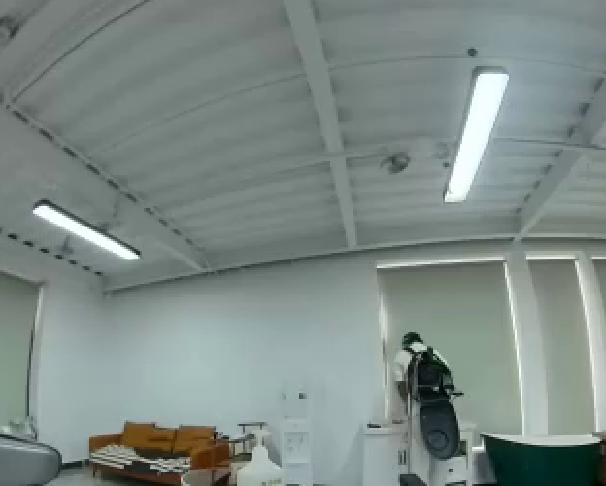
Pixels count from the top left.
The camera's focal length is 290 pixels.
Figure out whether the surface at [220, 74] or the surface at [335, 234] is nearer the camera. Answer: the surface at [220, 74]
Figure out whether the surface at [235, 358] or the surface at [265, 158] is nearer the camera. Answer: the surface at [265, 158]
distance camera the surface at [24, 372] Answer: 2.89 m
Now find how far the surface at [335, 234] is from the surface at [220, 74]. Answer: 2.35 m
